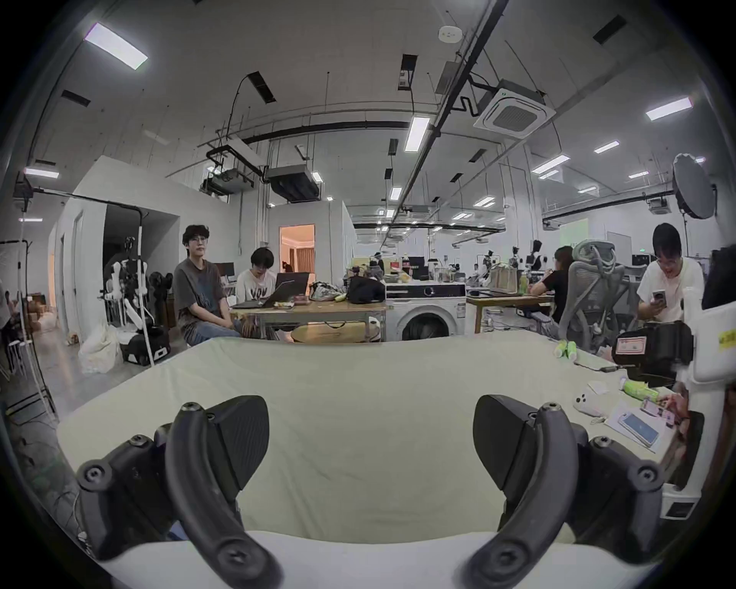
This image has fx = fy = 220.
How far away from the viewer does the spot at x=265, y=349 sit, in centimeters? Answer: 100.3 centimeters
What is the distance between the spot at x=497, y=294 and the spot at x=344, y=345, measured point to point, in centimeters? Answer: 120.7 centimeters
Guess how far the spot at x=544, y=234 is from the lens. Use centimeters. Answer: 531.3 centimeters
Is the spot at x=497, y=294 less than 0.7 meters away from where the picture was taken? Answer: No
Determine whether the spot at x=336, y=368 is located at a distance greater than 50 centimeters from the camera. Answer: Yes
